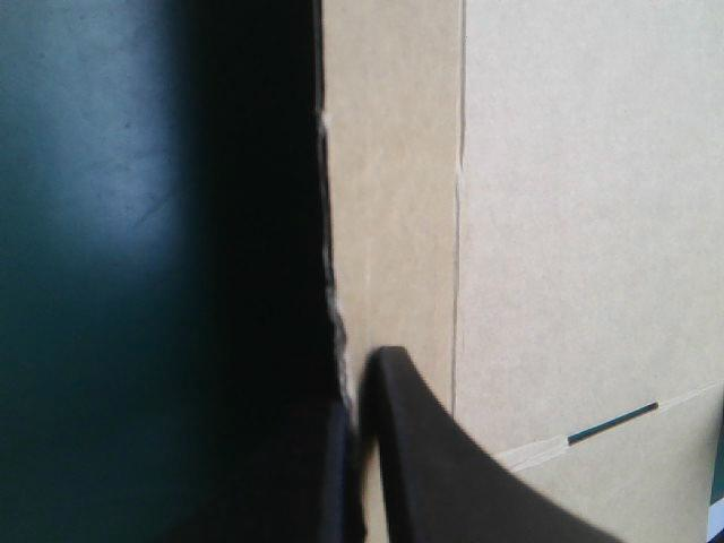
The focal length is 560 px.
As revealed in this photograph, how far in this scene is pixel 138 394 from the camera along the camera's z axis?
138 millimetres

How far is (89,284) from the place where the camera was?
5.09 inches

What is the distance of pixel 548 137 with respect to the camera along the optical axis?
0.642 ft

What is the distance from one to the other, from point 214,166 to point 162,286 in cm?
3.2

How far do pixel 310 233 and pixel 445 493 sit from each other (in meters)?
0.09

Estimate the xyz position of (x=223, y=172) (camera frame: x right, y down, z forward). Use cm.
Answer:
(-3.3, -1.8, 13.9)

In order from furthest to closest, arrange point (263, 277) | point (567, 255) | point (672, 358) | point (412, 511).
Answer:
1. point (672, 358)
2. point (567, 255)
3. point (263, 277)
4. point (412, 511)

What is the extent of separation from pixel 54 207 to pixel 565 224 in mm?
166

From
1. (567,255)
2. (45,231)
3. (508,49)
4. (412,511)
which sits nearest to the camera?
(412,511)

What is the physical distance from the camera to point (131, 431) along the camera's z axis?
0.14 metres

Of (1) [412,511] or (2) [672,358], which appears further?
(2) [672,358]

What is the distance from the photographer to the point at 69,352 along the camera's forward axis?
0.424ft

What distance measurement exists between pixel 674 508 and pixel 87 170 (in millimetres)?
305

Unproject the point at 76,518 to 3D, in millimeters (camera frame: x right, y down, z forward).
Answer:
(-67, 66, 136)

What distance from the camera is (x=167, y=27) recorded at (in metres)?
0.13

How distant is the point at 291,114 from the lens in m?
0.14

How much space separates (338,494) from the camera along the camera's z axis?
6.9cm

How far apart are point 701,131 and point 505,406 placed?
0.15 metres

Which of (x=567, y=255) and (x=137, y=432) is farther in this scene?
(x=567, y=255)

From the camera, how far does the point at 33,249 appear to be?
0.12m

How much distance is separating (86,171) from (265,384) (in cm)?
7.0

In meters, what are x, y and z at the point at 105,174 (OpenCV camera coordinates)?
(-0.057, -0.016, 0.128)

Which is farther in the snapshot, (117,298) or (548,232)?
(548,232)
